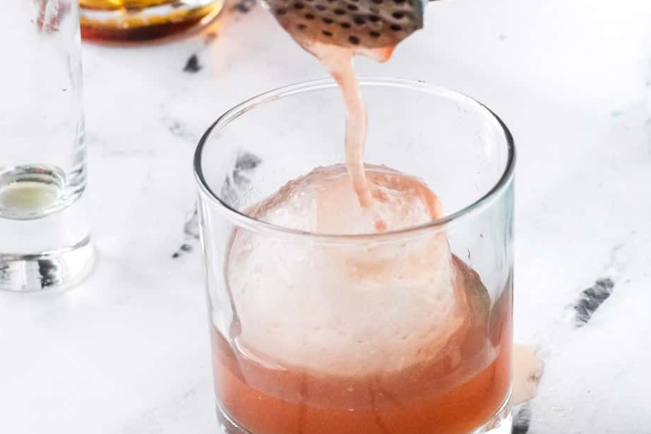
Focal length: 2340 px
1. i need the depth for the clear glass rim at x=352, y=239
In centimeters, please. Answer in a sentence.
The depth of the clear glass rim at x=352, y=239 is 59.5 cm.
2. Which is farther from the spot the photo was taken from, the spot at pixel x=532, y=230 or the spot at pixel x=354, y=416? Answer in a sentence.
As for the spot at pixel x=532, y=230 and the spot at pixel x=354, y=416, the farther away is the spot at pixel x=532, y=230.
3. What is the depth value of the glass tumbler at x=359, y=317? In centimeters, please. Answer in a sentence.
The glass tumbler at x=359, y=317 lies at roughly 61.4 cm from the camera.
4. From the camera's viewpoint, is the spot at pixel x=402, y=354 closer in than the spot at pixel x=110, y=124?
Yes
